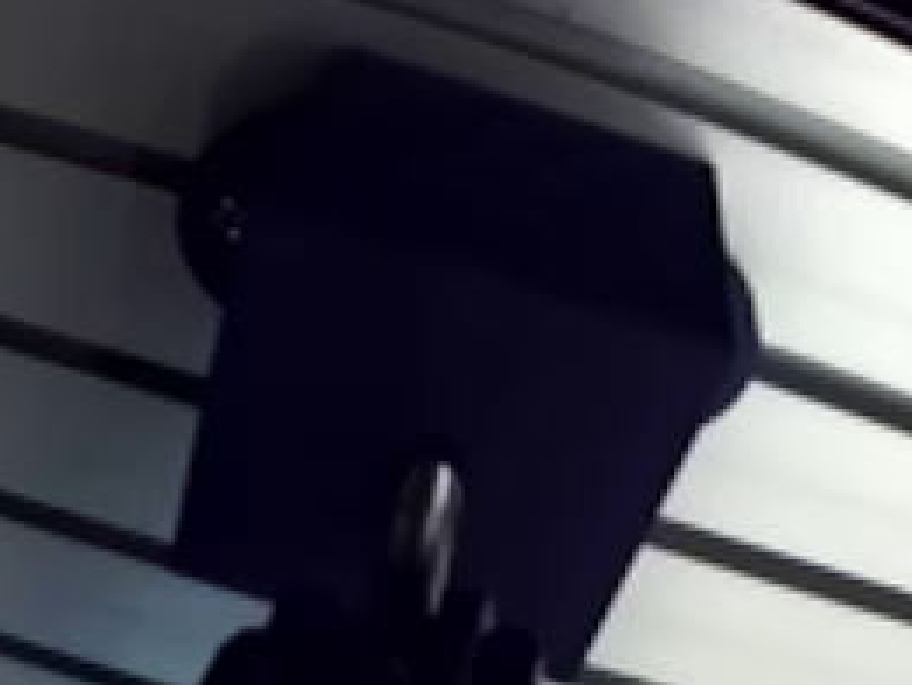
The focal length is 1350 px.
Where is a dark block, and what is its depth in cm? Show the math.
Pixel: (456, 253)
Edge pixels: (222, 298), (691, 436)
Size in pixels = √((691 - 222)² + (436 - 298)²) = 489 px
Actual size ≈ 7.4 cm
Depth = focal length · actual size / size in pixels = 1350 · 7.4 / 489 = 20.4 cm
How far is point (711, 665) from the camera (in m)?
0.33
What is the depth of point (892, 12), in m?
0.24
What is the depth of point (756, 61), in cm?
24.0
